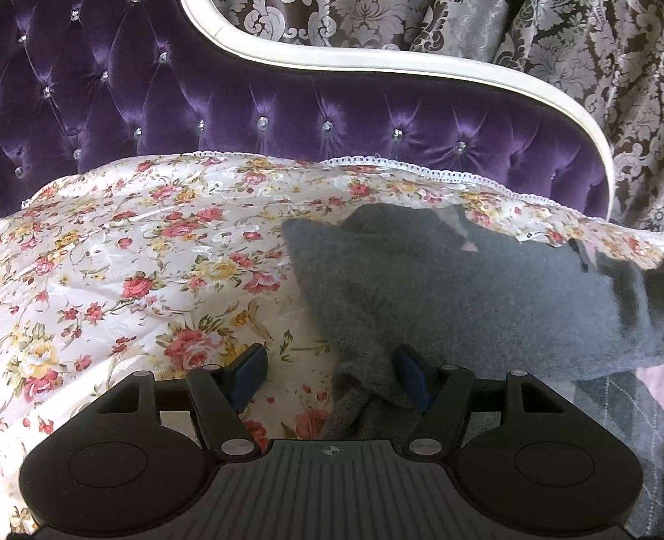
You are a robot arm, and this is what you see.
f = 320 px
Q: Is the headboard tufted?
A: Yes, the headboard is tufted.
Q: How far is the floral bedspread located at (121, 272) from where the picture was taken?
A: Approximately 17.8cm
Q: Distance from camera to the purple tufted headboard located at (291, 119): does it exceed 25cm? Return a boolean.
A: True
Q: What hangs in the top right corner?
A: A patterned curtain
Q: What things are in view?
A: A purple headboard with a white frame, a patterned curtain, a floral bedspread, a grey garment, a plaid cloth and a black gripper are in view.
